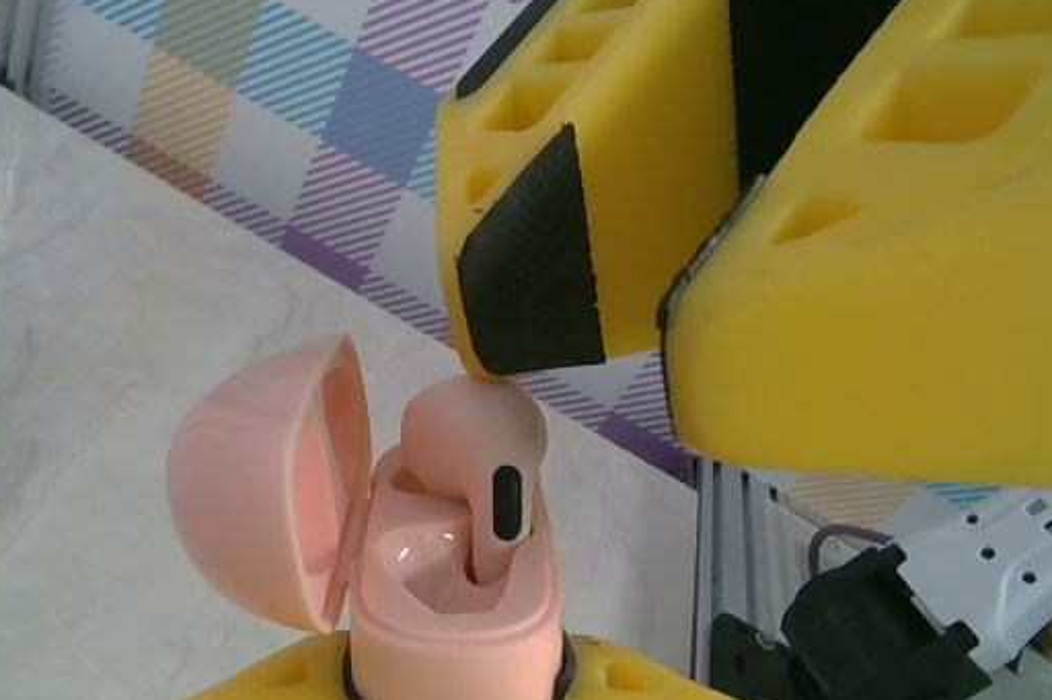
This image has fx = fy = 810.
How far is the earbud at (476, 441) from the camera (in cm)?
9.0
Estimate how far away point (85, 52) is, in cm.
74.4
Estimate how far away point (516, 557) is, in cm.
8.2
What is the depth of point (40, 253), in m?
0.55
